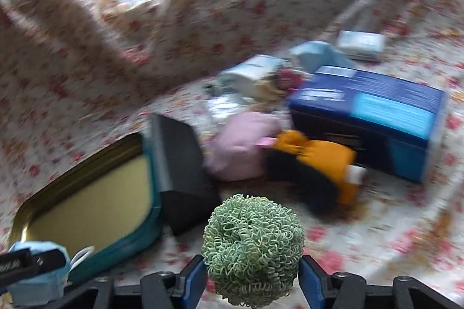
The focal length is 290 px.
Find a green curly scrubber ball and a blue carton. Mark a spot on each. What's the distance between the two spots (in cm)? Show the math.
Green curly scrubber ball: pixel (253, 249), depth ≈ 11.1 cm
Blue carton: pixel (369, 116), depth ≈ 24.7 cm
Offset in the image plane ≈ 14.1 cm
Depth offset = 24.7 − 11.1 = 13.6 cm
Straight-line distance = √(offset in the image plane² + depth offset²) = √(14.1² + 13.6²) = 19.6 cm
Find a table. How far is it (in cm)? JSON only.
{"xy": [456, 245], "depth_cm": 20.5}
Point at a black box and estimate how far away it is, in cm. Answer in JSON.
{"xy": [181, 177], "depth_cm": 28.2}
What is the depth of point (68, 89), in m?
0.479
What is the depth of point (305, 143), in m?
0.271
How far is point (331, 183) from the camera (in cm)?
24.4
